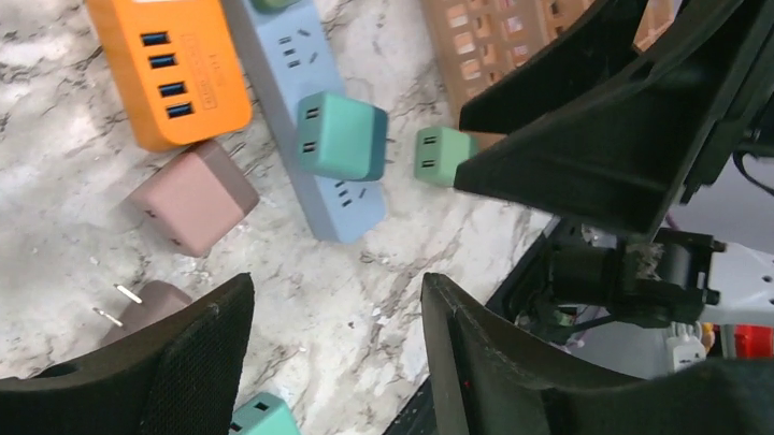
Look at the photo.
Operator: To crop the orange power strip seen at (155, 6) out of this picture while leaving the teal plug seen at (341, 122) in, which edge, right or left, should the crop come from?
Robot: left
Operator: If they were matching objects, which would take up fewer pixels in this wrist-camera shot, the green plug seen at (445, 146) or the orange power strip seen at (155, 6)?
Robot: the green plug
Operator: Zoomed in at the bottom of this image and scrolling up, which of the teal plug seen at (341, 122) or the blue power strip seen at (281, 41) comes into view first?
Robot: the teal plug
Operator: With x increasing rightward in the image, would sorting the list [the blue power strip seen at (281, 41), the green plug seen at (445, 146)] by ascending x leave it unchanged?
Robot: yes
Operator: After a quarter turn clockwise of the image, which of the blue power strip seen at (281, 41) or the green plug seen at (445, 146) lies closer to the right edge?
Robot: the blue power strip
